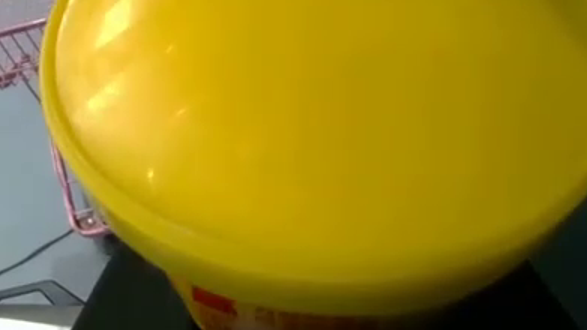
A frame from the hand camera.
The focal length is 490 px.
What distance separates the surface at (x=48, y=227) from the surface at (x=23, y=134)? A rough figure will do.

distance from the surface at (x=48, y=227) to the surface at (x=23, y=134) is roughly 0.3 meters

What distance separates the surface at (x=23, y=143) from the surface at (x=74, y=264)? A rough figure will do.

distance from the surface at (x=23, y=143) to the surface at (x=74, y=264) is roughly 0.4 meters

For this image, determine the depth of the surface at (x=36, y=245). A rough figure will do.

The surface at (x=36, y=245) has a depth from the camera of 1.2 meters.

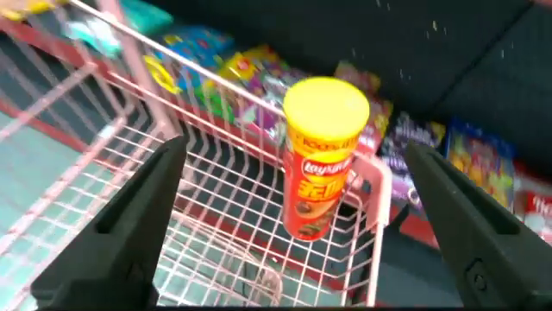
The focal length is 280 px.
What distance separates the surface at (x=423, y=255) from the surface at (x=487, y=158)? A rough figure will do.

distance from the surface at (x=423, y=255) to the surface at (x=487, y=158) is roughly 0.5 meters

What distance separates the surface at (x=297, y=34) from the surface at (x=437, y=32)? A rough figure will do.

distance from the surface at (x=297, y=34) to the surface at (x=437, y=32) is roughly 0.3 meters

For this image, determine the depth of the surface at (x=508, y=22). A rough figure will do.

The surface at (x=508, y=22) has a depth from the camera of 0.5 meters.

